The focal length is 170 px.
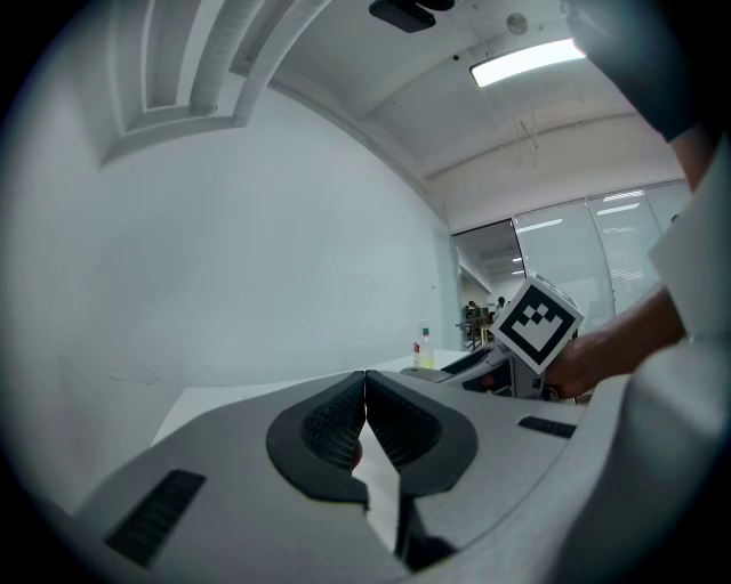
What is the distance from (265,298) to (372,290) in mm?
578

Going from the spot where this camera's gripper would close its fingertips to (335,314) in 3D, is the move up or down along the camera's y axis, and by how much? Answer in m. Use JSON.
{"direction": "down", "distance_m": 0.057}

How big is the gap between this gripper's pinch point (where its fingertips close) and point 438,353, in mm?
893

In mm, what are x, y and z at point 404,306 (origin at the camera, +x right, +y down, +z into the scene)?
(279, 109, 1193)

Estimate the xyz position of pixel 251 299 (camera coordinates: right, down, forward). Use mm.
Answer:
(-407, 31, 555)

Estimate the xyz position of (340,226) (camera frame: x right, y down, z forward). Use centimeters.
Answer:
(-13.0, -34.5, 88.5)

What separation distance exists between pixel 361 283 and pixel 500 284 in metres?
4.182

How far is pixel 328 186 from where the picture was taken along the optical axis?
85.7 centimetres

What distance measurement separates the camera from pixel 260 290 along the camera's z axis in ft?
1.909

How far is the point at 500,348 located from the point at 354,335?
2.498ft

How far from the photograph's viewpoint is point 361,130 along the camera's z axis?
55.73 inches

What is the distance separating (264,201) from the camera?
61.4cm

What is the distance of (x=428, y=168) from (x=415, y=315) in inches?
97.55

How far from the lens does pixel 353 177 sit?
1.010 metres

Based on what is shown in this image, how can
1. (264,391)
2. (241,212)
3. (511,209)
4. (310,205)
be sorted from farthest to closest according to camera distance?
(511,209) > (310,205) > (241,212) > (264,391)

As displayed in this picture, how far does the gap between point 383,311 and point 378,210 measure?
701mm

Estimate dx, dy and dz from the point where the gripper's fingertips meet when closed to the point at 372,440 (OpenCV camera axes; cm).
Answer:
(0.6, 21.9, 14.4)

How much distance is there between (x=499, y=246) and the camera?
103.12 inches

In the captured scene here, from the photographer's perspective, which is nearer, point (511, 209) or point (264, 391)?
point (264, 391)

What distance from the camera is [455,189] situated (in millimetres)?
2274

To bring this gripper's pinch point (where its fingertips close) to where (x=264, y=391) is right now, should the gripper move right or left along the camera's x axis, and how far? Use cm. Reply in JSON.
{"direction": "left", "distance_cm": 29.7}

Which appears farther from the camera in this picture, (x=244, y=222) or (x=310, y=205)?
(x=310, y=205)

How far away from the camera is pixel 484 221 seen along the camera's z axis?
1.993 m

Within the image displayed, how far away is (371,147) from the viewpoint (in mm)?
1531

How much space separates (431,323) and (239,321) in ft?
4.575

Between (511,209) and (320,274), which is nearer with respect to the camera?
(320,274)

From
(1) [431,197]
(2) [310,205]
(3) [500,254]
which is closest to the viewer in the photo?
(2) [310,205]
